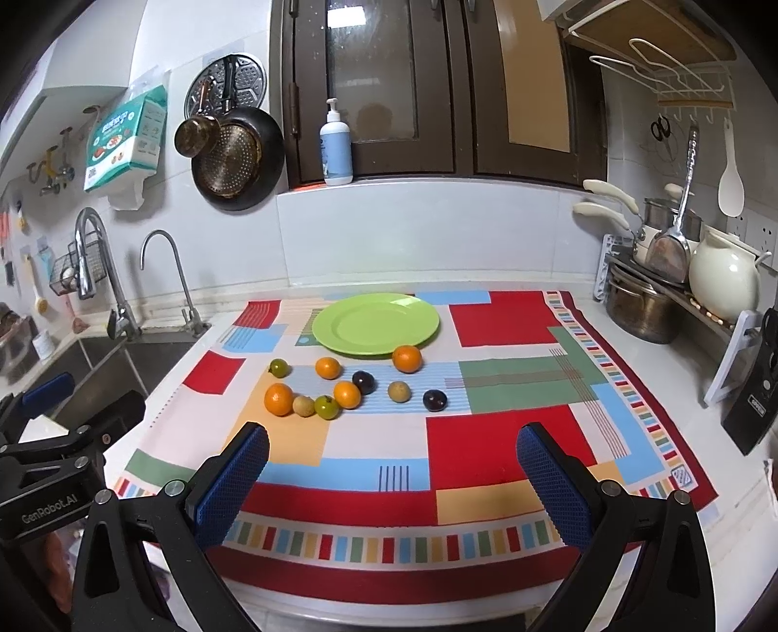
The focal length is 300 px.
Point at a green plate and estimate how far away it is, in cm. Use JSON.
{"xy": [365, 323], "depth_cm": 53.9}
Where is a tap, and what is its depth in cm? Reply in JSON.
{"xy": [195, 325], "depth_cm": 57.0}
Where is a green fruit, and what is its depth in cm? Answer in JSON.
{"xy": [328, 409], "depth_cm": 33.4}
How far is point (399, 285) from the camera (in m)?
0.616
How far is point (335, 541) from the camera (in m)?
0.210
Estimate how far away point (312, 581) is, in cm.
17.5
